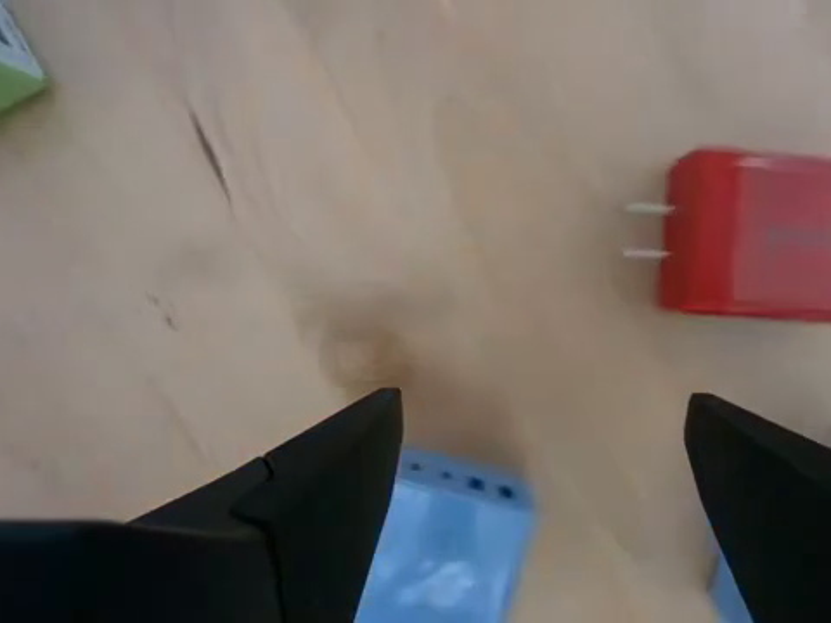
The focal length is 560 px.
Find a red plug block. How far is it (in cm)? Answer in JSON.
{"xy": [781, 236], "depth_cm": 15.0}
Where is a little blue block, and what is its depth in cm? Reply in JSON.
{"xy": [447, 552], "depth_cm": 15.4}
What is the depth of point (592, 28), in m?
0.17
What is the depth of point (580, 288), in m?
0.18
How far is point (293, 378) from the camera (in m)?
0.17
